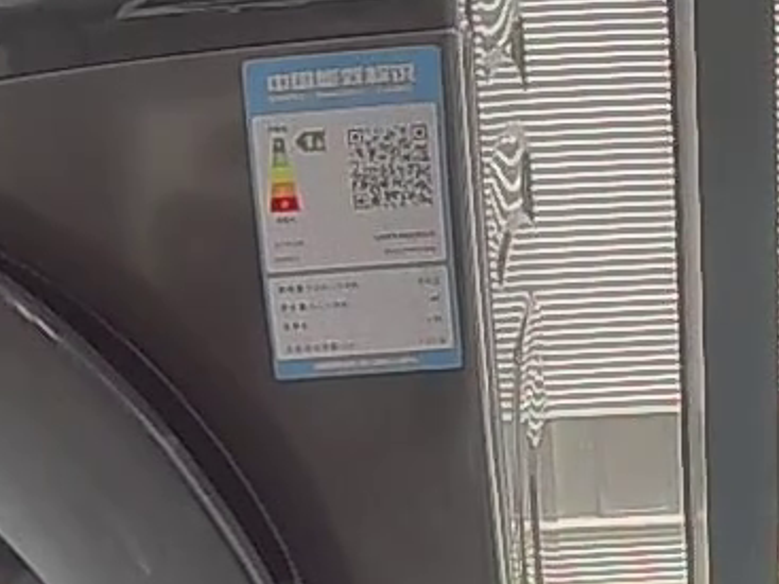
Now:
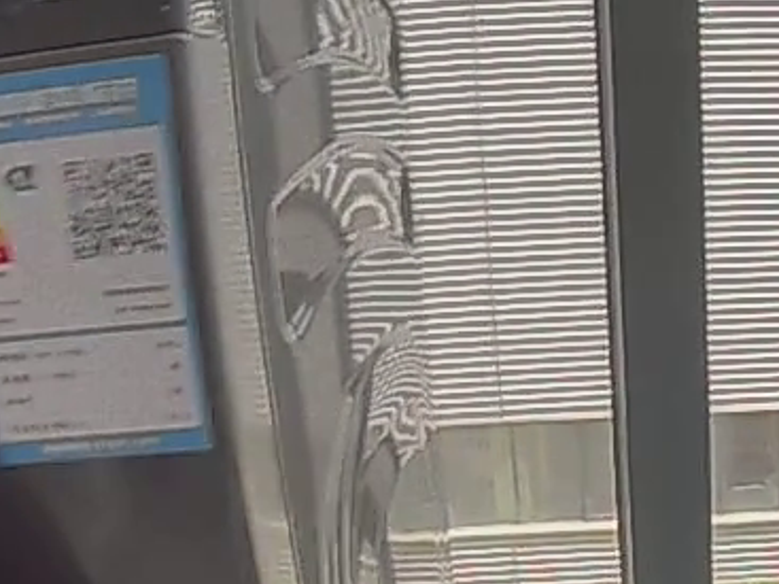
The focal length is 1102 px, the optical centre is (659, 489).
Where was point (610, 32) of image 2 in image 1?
[687, 20]
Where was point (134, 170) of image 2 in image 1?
[410, 138]
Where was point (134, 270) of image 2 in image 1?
[405, 219]
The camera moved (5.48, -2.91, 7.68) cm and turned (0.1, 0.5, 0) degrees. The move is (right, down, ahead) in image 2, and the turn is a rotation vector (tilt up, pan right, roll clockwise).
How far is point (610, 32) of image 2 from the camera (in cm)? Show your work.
Same point in image 1: (687, 20)
Lens distortion: too large to triangulate
Depth by eye ≈ 75.3 cm
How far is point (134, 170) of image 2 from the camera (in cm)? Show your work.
Same point in image 1: (410, 138)
Lens distortion: too large to triangulate
Depth by eye ≈ 27.0 cm
